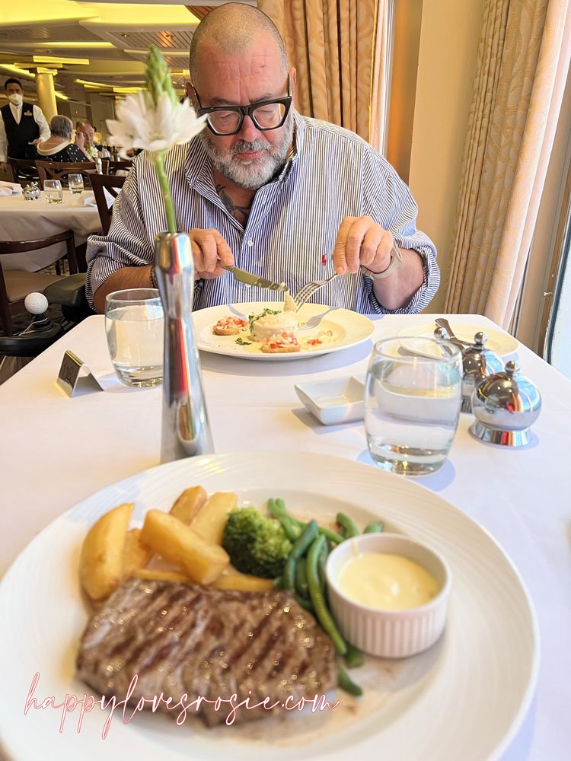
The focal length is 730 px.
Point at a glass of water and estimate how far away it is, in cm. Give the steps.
Position in the image: (412, 404)
Edge pixels: (404, 474), (418, 337)
Size in pixels = √((418 - 404)² + (474 - 337)²) = 138 px
Actual size ≈ 11.8 cm
Distance from the camera = focal length × actual size / size in pixels = 730 × 11.8 / 138 = 62.4 cm
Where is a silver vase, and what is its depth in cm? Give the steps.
Position in the image: (180, 354)
Edge pixels: (173, 233), (186, 456)
Size in pixels = √((186 - 173)² + (456 - 233)²) = 223 px
Actual size ≈ 17.8 cm
Distance from the camera = focal length × actual size / size in pixels = 730 × 17.8 / 223 = 58.3 cm
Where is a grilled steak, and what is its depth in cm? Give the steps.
Position in the image: (204, 647)
Edge pixels: (83, 638), (334, 657)
Size in pixels = √((334 - 83)² + (657 - 638)²) = 252 px
Actual size ≈ 14.9 cm
Distance from the camera = focal length × actual size / size in pixels = 730 × 14.9 / 252 = 43.2 cm
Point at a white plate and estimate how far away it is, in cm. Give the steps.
Position in the image: (330, 321)
Edge pixels: (196, 332), (372, 329)
Size in pixels = √((372 - 196)² + (332 - 329)²) = 176 px
Actual size ≈ 24.3 cm
Distance from the camera = focal length × actual size / size in pixels = 730 × 24.3 / 176 = 100.8 cm
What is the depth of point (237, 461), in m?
0.600
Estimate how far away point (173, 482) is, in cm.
57.7
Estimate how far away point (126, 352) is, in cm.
80.3
